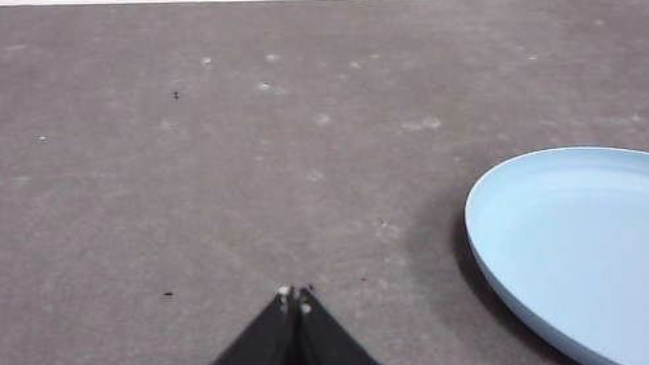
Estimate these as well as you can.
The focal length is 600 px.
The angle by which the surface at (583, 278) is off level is 1 deg.
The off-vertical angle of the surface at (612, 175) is 52 deg.
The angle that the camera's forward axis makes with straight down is 58 deg.
